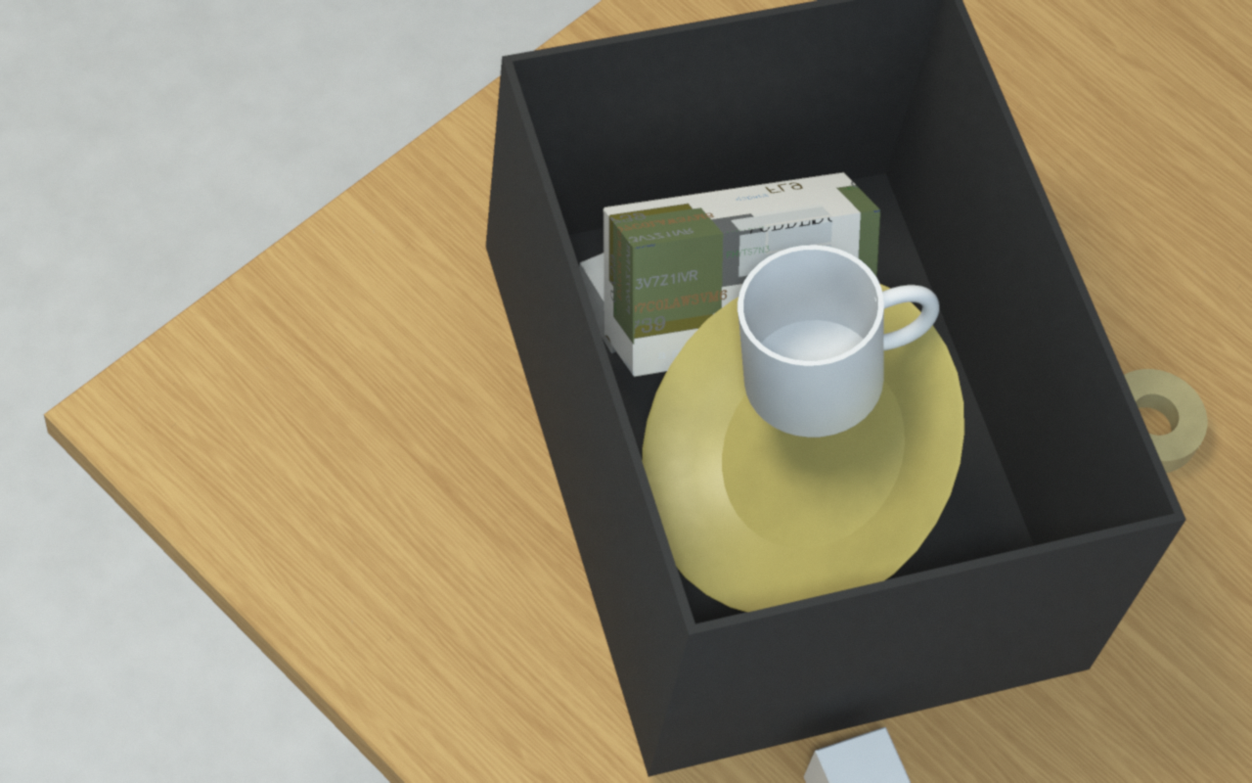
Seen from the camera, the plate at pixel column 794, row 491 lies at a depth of 5.2 feet.
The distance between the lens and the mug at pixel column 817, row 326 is 5.2 feet.
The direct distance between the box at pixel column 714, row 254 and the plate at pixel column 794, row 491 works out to 0.5 feet.
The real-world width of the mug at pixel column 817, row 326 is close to 0.3 feet.
